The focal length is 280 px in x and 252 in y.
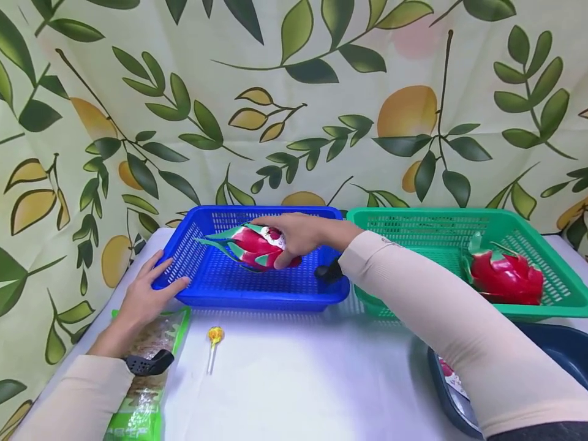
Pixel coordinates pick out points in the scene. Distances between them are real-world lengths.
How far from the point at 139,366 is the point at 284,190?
1.445 feet

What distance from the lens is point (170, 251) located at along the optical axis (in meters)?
0.545

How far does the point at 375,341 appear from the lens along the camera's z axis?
19.52 inches

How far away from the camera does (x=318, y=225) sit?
417 millimetres

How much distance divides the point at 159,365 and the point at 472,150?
67.2 cm

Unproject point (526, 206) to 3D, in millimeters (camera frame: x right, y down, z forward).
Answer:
(498, -32, 623)

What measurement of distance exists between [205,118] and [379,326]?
54.5cm

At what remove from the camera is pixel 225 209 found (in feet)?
2.234

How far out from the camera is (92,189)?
0.476 meters

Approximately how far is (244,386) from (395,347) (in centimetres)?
25.8

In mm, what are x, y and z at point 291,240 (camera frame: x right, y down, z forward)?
(-4, 34, 432)

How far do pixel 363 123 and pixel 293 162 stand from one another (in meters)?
0.159

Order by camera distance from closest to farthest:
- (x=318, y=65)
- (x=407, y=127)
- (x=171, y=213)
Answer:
(x=318, y=65) → (x=407, y=127) → (x=171, y=213)

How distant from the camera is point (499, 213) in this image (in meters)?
0.598

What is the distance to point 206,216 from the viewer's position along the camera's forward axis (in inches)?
26.15

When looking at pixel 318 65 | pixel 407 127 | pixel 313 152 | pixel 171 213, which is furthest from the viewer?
pixel 171 213

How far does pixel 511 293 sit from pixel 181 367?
21.93 inches

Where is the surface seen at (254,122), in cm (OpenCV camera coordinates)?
(-7.6, -20.8, 53.9)

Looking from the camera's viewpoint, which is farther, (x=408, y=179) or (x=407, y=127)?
(x=408, y=179)

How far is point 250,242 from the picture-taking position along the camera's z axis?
475 millimetres

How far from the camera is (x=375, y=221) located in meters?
0.682
